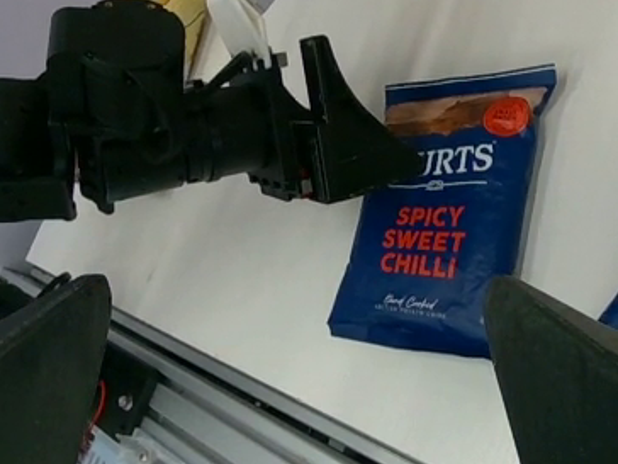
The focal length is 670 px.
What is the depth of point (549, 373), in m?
0.111
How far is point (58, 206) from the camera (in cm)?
38.9
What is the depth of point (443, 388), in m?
0.409
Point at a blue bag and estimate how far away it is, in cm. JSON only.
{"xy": [437, 233], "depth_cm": 42.7}
